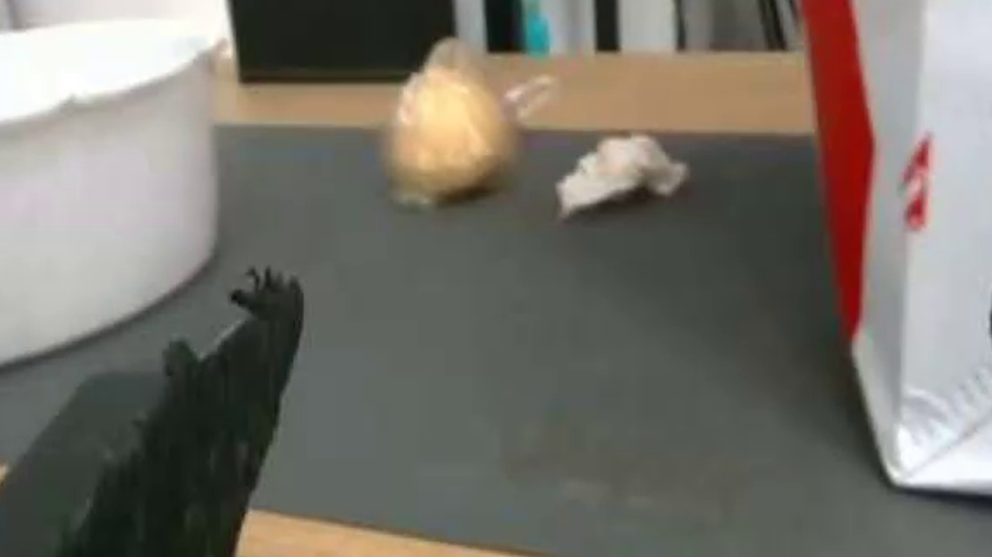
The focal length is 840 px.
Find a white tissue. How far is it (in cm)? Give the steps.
Position in the image: (625, 166)
Edges: (558, 184), (670, 159)
Span in the image = sqrt((670 - 558)^2 + (184 - 159)^2) = 115 px
True span: about 7.1 cm
Depth = focal length * true span / span in the image = 840 * 7.1 / 115 = 51.9 cm
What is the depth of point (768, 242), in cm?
46.2
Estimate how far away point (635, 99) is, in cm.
72.3
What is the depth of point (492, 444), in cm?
33.3
